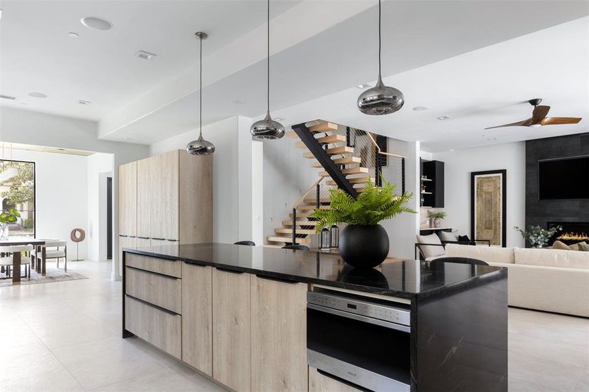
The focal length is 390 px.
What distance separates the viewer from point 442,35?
300 cm

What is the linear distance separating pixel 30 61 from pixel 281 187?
596cm

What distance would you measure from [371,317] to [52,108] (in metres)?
6.65

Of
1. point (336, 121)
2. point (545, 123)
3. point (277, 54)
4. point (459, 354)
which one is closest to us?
point (459, 354)

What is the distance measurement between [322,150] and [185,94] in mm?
3717

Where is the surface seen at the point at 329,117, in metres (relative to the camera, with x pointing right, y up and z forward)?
(0.62, 1.39, 7.00)

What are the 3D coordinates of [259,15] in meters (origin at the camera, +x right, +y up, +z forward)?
(-0.31, 1.60, 3.49)

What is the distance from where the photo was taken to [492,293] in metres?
2.17

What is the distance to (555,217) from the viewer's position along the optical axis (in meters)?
8.52

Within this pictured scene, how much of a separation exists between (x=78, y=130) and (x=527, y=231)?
9598mm

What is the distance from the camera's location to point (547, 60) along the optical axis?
434cm

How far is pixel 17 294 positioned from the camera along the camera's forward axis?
19.8ft

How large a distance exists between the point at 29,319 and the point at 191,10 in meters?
3.95

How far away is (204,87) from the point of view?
14.6 feet

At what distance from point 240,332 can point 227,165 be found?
145 inches

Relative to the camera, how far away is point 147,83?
17.4 feet

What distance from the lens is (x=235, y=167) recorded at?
570 centimetres

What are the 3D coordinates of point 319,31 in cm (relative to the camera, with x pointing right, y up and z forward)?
(20, 127, 303)

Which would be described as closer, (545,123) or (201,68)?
(201,68)

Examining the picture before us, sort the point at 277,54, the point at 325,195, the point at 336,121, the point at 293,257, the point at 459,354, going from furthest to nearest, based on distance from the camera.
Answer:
the point at 325,195
the point at 336,121
the point at 277,54
the point at 293,257
the point at 459,354

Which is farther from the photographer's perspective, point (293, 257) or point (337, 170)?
point (337, 170)

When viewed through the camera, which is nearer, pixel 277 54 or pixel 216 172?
pixel 277 54

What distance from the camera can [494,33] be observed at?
297 cm
